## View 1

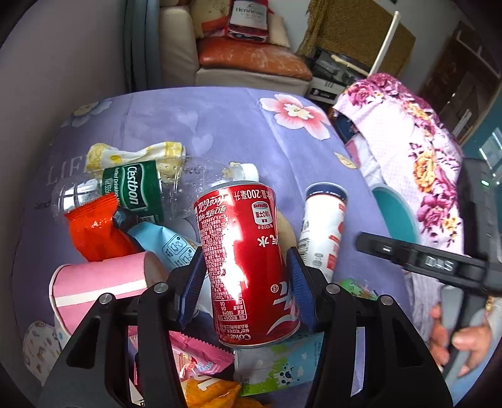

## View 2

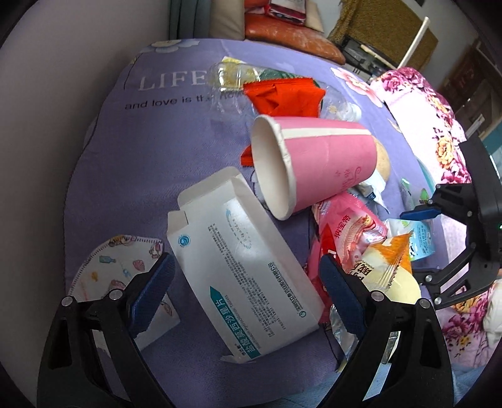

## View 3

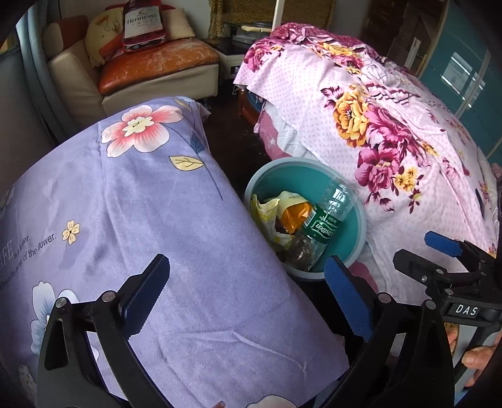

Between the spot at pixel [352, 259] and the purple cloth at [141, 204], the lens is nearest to the purple cloth at [141, 204].
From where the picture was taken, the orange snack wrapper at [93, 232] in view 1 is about 11cm away.
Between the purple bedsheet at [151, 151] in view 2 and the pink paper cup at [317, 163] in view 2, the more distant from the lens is the purple bedsheet.
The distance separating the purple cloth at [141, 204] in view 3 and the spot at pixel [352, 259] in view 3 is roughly 33cm.
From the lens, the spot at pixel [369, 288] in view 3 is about 7cm away.
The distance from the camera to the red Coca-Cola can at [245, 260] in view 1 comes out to 10cm.
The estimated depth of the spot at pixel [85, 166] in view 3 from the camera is 25cm.
